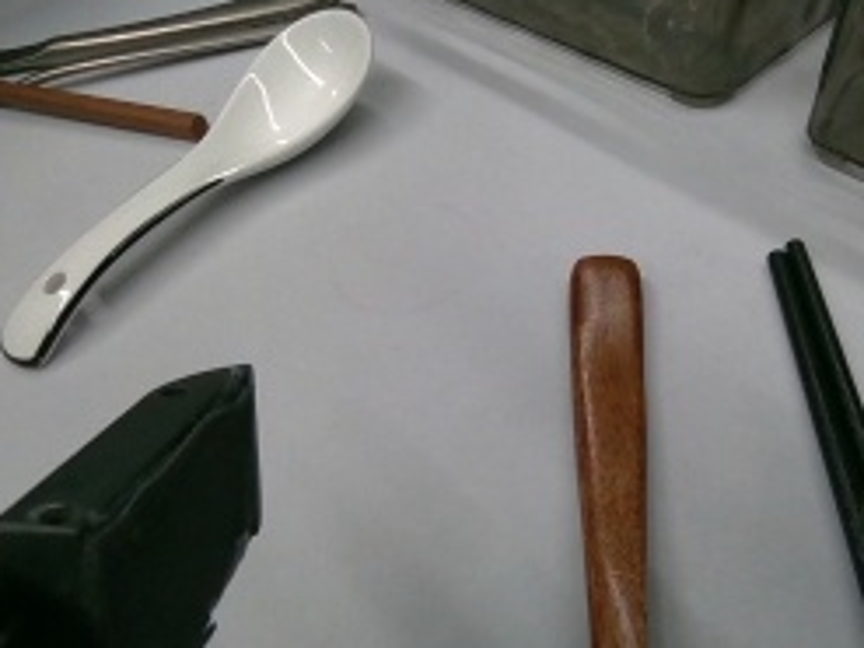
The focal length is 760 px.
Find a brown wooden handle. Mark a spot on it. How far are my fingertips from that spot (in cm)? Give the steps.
Where the fingertips would meet: pixel (545, 406), depth ≈ 11.2 cm
Brown wooden handle: pixel (610, 436), depth ≈ 14.4 cm
Forward = object depth − fingertip depth = 14.4 − 11.2 = 3.2 cm
Right of the fingertips ≈ 1.5 cm
Down from the fingertips ≈ 0.8 cm
Straight-line distance = √(forward² + right² + down²) = √(3.2² + 1.5² + 0.8²) = 3.6 cm
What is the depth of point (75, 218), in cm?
21.8
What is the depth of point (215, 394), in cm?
8.1
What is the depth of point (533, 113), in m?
0.222
